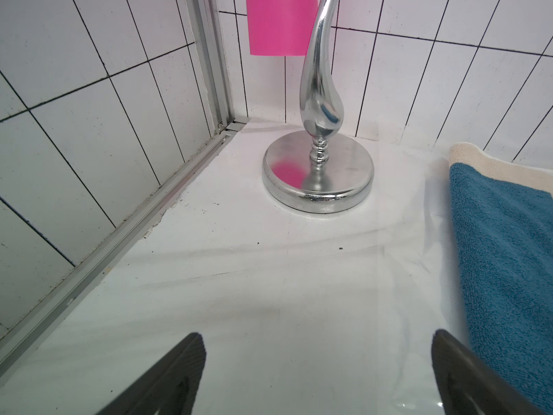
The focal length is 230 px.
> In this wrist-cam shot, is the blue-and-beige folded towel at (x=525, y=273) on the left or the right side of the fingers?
That's right.
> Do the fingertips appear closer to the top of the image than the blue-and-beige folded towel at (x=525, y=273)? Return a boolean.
False.
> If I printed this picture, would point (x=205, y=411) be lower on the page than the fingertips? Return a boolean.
True.
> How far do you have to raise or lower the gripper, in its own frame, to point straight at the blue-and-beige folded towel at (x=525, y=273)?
Shift 5.5 cm down.
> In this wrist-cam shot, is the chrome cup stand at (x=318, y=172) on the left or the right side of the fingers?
That's right.
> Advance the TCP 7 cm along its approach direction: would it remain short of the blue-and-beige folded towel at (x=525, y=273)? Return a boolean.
true
